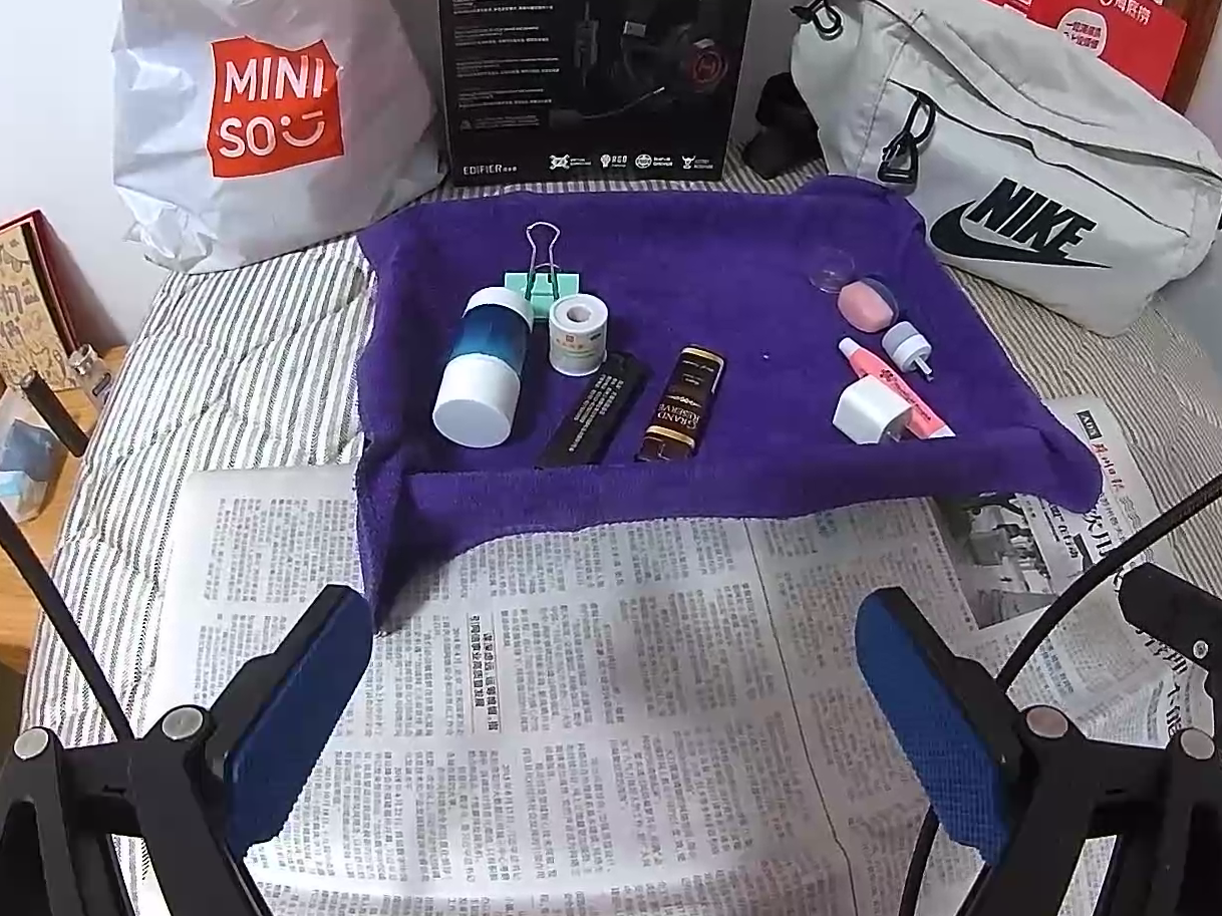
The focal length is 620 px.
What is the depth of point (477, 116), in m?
0.389
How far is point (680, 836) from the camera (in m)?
0.181
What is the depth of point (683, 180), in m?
0.455
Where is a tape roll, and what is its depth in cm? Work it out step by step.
Location: (577, 335)
Endpoints: (576, 376), (579, 293)
Span in the image = √((579 - 576)² + (376 - 293)²) = 83 px
Physical span ≈ 4.2 cm
Distance = focal length × physical span / span in the image = 620 × 4.2 / 83 = 31.4 cm
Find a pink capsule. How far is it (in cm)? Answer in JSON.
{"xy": [865, 303], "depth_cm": 33.7}
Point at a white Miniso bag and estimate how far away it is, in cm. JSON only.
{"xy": [254, 63], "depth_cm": 26.1}
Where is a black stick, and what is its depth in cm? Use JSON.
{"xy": [596, 408], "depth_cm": 28.6}
